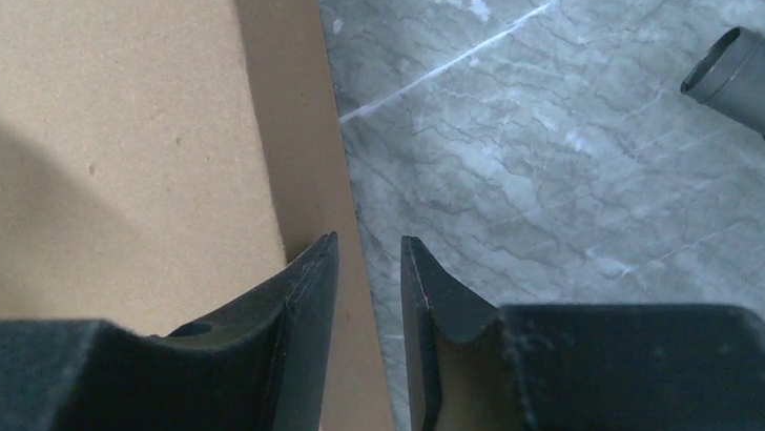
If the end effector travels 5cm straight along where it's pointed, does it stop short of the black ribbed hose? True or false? false
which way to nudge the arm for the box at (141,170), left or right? Left, as far as I can tell.
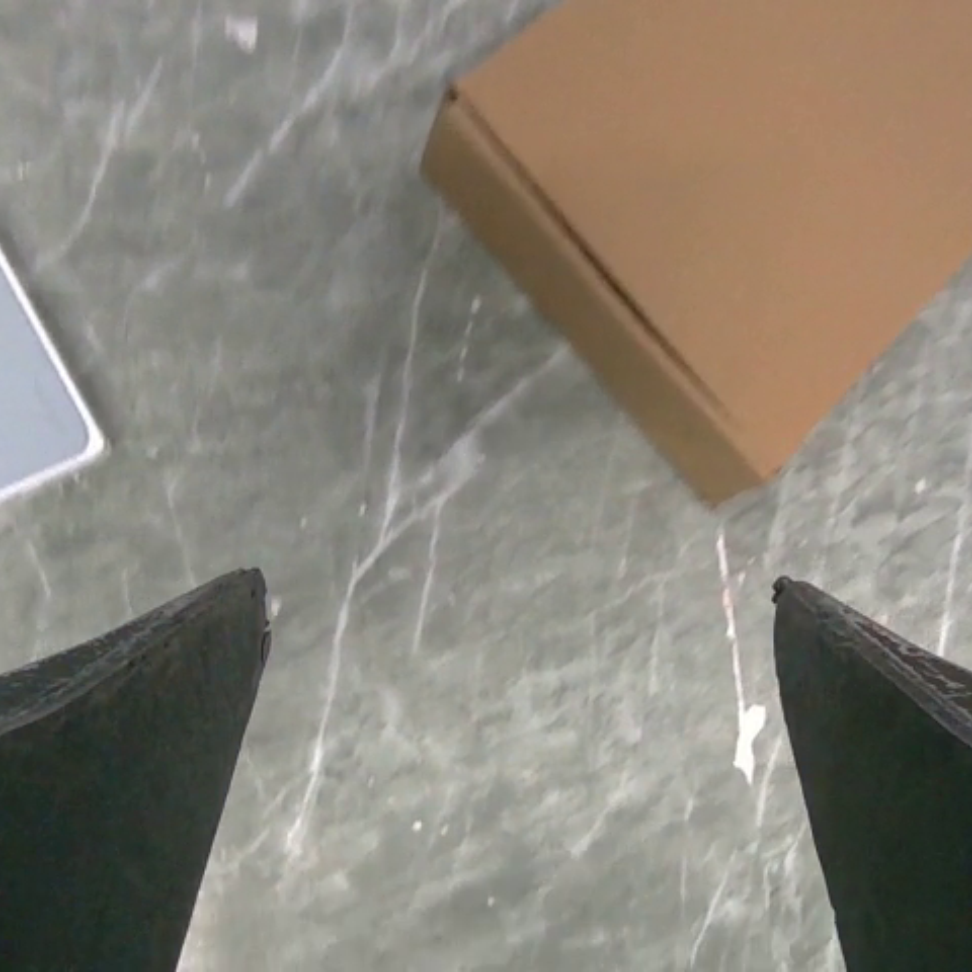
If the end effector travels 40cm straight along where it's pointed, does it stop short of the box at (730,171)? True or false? false
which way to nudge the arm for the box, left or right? Right, as far as I can tell.
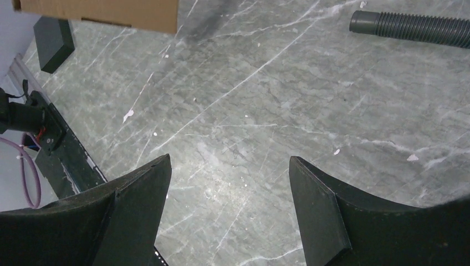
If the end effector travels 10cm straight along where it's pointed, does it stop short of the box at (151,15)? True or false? true
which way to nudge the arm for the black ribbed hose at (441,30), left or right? Right, as far as I can tell.
